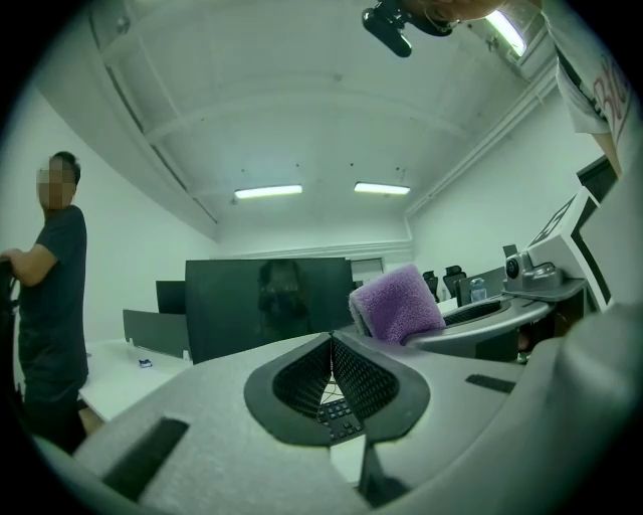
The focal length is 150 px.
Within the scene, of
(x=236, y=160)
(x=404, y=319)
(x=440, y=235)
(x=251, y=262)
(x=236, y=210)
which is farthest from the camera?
(x=236, y=210)

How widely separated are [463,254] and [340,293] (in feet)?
10.82

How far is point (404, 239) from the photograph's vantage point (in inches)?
146.01

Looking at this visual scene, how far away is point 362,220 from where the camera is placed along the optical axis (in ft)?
12.17

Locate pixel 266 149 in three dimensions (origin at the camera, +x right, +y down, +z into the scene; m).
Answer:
(-1.003, -1.826, 2.152)

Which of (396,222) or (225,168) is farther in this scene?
(396,222)

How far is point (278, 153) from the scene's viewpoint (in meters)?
2.28

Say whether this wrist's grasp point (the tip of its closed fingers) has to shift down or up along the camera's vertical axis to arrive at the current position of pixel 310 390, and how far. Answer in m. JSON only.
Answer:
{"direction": "down", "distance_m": 0.032}

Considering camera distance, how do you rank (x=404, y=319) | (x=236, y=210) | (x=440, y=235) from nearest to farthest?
(x=404, y=319), (x=440, y=235), (x=236, y=210)

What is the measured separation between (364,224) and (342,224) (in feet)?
1.85

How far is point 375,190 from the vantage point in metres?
2.68

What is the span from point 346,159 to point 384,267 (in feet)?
8.70

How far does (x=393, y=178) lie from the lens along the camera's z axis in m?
3.09

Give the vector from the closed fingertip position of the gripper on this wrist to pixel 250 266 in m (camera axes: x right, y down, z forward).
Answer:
(-0.258, -0.025, 0.363)

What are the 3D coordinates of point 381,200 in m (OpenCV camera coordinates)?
(1.405, -1.450, 3.621)

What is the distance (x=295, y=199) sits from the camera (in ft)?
11.41

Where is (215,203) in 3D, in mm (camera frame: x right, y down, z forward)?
(-2657, -1292, 3067)

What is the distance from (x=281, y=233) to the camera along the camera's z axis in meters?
3.52

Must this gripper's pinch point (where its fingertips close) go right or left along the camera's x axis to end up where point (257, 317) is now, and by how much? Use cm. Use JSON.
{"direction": "left", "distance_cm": 22.9}

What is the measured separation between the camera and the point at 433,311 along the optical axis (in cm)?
9.4

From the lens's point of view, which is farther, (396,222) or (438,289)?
(396,222)

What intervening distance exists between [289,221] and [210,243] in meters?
2.02

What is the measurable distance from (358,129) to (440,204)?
238.3 cm

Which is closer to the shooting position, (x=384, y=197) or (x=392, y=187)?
(x=392, y=187)

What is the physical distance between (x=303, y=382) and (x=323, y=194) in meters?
3.70

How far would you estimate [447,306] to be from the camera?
1.12 metres

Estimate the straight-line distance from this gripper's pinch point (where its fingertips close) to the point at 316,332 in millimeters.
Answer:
458
